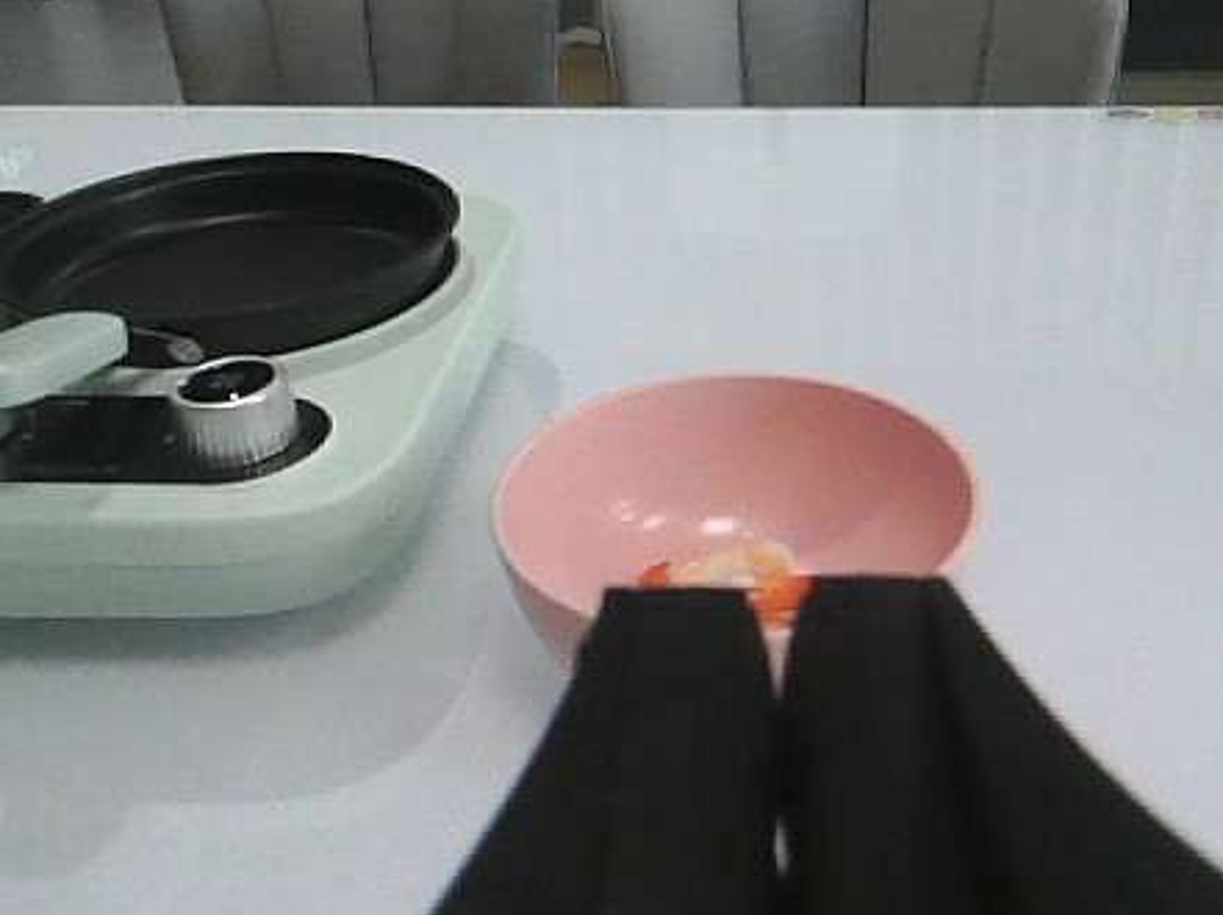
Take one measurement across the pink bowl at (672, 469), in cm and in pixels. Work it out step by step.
Physical size: about 13.1 cm
Opposite edges: (501, 548), (949, 443)
Size in the image = sqrt((949 - 501)^2 + (548 - 443)^2) = 460 px
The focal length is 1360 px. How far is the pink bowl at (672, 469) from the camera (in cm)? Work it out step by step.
Depth = focal length * physical size / size in the image = 1360 * 13.1 / 460 = 38.7 cm
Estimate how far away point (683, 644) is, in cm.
10.1
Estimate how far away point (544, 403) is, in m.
0.538
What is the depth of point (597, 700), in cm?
9.4
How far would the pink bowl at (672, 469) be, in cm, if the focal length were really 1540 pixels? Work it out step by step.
Depth = focal length * physical size / size in the image = 1540 * 13.1 / 460 = 43.9 cm
